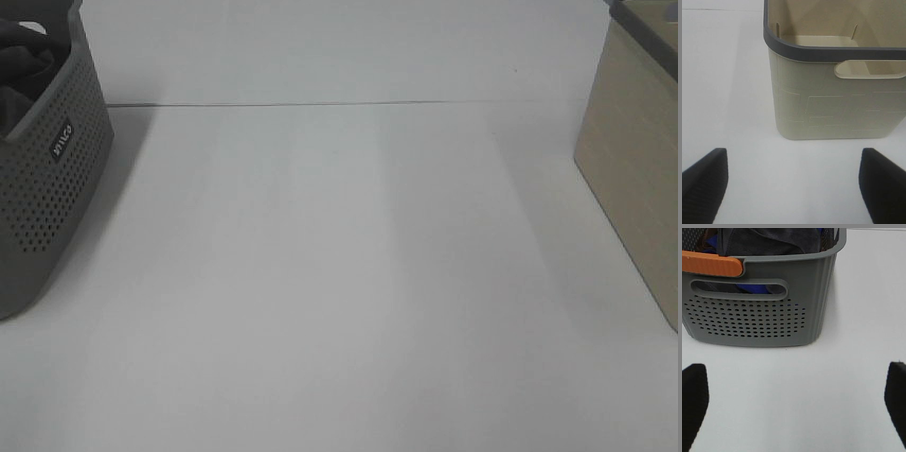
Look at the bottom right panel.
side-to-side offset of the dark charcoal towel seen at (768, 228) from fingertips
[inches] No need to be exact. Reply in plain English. The lateral offset of the dark charcoal towel seen at (768, 228) from the gripper fingertips is 2 in to the left.
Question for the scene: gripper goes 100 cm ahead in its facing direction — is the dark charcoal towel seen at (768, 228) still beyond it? No
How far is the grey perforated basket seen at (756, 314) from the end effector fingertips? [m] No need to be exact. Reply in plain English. The grey perforated basket seen at (756, 314) is located 0.25 m from the end effector's fingertips.
